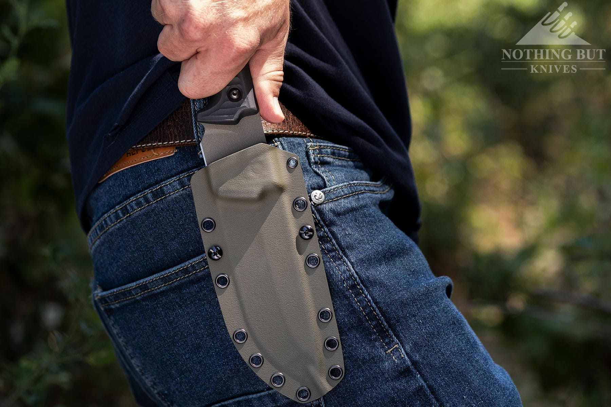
[request] Is point [138, 121] more than 100 cm from where the picture was taken?
[a] No
[b] Yes
[reply] [a]
[request] Check whether the distance from the camera to the olive green sheath at [270, 270] exceeds 100 cm.
[a] Yes
[b] No
[reply] [b]
[request] How far into the scene is point [238, 79], counting from the camera?
[a] 33.7 cm
[b] 54.4 cm
[c] 13.0 cm
[d] 20.9 cm
[reply] [b]
[request] Give me the range from the camera to point [91, 18].
[a] 59.7 cm
[b] 98.0 cm
[reply] [a]
[request] Between point [238, 79] and the olive green sheath at [270, 270], what's the distance?
[a] 6.9 cm
[b] 13.5 cm
[reply] [b]
[request] What's the distance between point [330, 346] and point [138, 121]?
[a] 20.9 cm
[b] 37.0 cm
[reply] [a]
[request] depth of point [330, 346]
[a] 110.4 cm
[b] 53.9 cm
[reply] [b]
